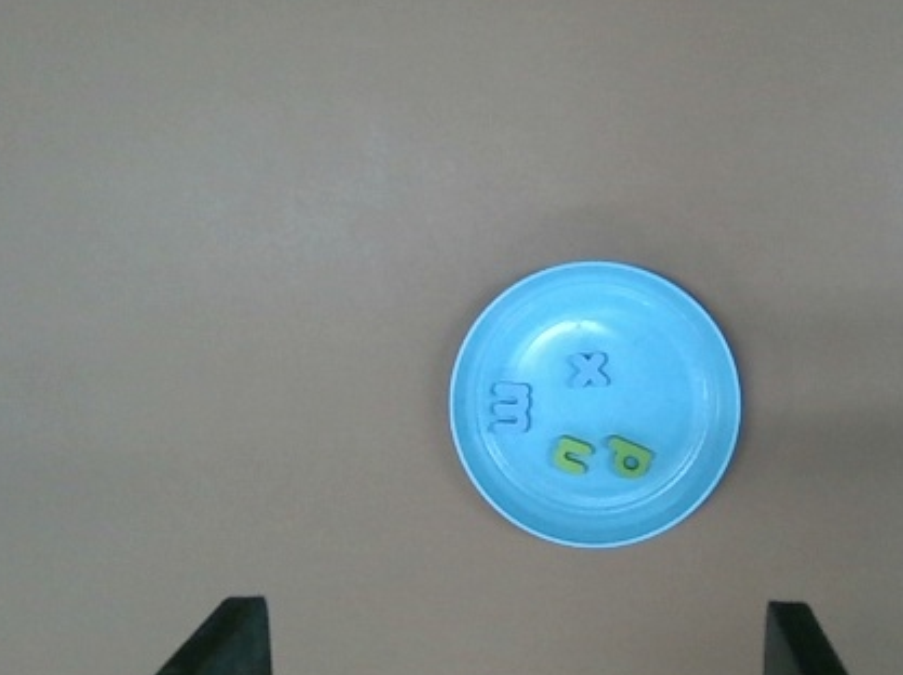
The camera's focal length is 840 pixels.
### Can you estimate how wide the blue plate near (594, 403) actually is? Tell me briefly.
The breadth of the blue plate near (594, 403) is about 7.8 inches.

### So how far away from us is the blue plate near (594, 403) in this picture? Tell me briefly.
The blue plate near (594, 403) lies at roughly 23.5 inches from the camera.

